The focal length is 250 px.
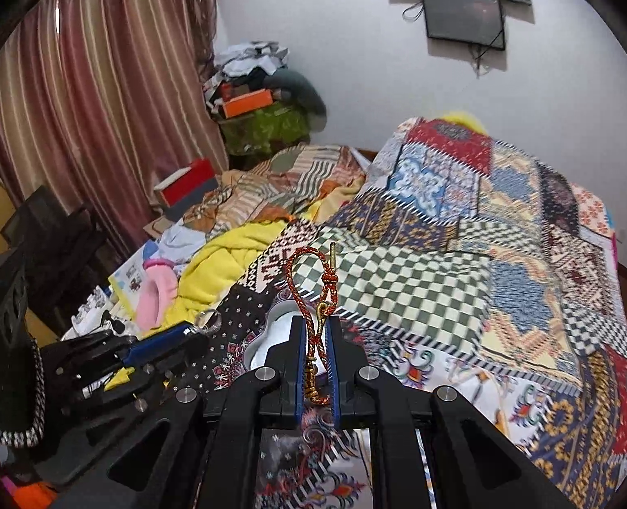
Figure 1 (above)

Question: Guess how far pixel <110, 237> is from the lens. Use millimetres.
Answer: 1267 mm

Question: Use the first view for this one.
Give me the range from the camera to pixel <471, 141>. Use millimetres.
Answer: 536 mm

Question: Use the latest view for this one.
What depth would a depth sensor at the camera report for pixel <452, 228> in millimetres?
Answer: 435 mm

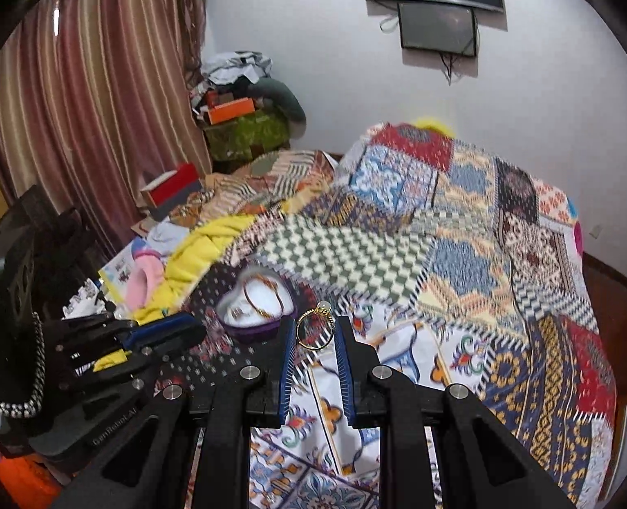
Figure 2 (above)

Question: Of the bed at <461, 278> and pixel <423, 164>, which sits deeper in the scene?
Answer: Pixel <423, 164>

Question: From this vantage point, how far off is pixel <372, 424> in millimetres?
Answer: 64 mm

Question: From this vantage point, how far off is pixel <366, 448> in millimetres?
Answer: 185 mm

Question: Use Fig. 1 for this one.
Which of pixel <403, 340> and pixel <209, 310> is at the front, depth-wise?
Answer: Pixel <403, 340>

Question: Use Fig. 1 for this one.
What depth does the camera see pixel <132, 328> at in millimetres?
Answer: 416 mm

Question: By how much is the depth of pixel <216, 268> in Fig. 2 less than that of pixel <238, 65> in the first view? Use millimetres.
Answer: 750 mm

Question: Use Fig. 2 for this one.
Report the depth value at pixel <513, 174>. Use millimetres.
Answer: 542 mm

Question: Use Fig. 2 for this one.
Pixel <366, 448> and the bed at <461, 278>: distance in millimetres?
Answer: 259 mm

